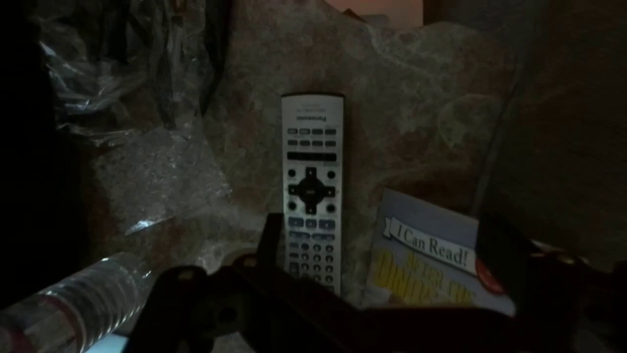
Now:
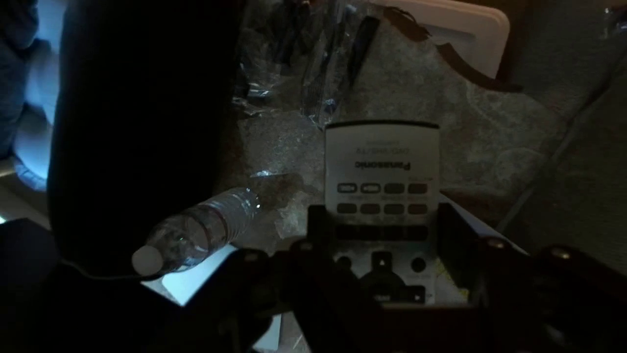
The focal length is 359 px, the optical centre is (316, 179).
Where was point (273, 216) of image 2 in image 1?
hidden
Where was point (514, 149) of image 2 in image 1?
[456, 100]
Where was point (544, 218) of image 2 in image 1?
[526, 176]
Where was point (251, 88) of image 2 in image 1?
[68, 103]
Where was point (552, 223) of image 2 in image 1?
[541, 178]
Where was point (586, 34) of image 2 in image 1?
out of view
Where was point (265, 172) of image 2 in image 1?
[144, 223]
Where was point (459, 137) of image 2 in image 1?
[380, 104]
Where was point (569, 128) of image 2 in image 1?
[519, 50]
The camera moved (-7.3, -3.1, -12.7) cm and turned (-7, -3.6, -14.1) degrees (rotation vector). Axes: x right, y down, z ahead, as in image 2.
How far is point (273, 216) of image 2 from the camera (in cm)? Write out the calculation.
Match in image 1: hidden, so can't triangulate
Depth ≈ 49.0 cm
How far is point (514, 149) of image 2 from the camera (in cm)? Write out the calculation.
Match in image 1: (456, 100)
Lens distortion: small
With the camera's turn undone = (456, 100) rotated by (7, 3.6, 14.1) degrees = (509, 92)
Parallax in y = 92 − 149 = -57 px
Pixels from centre = 92 − 179 = -87 px
Depth = (focal length × move down − pixels from centre × move ahead) ÷ parallax = (359 × (-3.1) − (-87) × (-12.7)) ÷ (-57) = (-1112.9 − 1104.9) ÷ (-57) = -2217.8 ÷ (-57) = 38.9 cm
